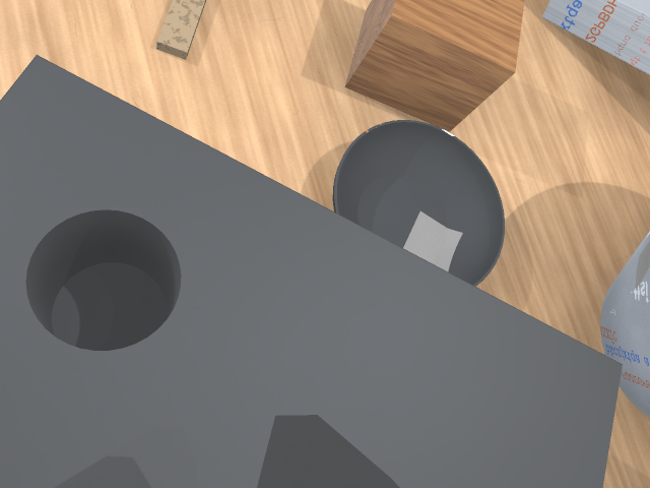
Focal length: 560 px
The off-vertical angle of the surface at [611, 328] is 28°.
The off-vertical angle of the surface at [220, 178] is 90°.
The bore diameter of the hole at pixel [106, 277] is 1.4 inches.
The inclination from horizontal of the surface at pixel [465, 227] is 37°.
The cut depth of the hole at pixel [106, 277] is 2.0 inches.
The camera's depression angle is 64°.
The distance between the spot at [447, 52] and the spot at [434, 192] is 2.5 inches.
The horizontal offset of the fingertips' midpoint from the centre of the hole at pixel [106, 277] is 1.5 inches.
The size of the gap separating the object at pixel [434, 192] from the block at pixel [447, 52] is 0.6 inches.
